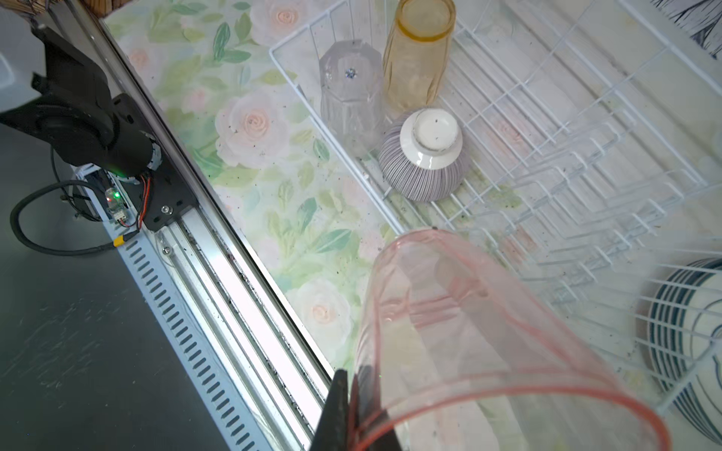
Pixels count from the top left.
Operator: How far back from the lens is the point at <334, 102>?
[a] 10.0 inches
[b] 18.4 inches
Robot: [a]
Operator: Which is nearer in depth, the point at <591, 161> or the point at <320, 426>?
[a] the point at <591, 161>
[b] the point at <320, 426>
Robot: [b]
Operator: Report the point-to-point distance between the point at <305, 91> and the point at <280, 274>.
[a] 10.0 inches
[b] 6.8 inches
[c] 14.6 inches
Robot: [a]
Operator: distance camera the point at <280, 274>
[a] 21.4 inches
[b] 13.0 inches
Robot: [b]
